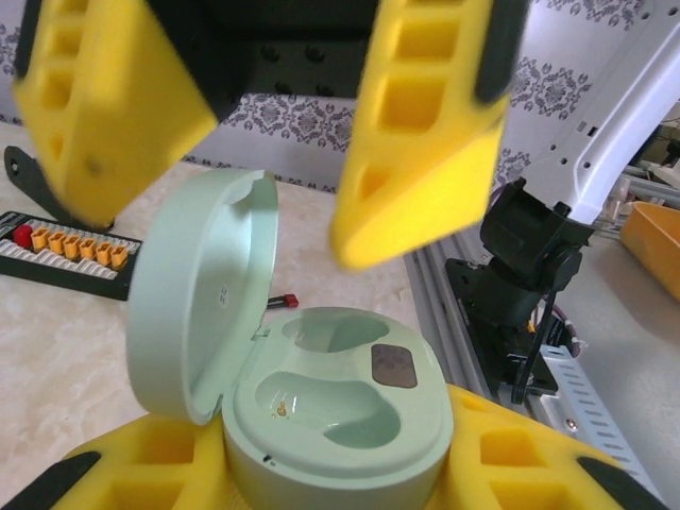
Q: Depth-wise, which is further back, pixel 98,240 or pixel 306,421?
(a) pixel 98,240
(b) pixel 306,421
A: (a) pixel 98,240
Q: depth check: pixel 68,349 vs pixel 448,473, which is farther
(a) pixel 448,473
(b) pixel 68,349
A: (b) pixel 68,349
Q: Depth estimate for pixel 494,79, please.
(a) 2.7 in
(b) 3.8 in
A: (a) 2.7 in
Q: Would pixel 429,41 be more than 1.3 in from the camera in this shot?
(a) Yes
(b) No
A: (a) Yes
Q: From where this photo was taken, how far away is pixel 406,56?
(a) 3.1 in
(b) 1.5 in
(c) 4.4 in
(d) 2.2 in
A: (a) 3.1 in
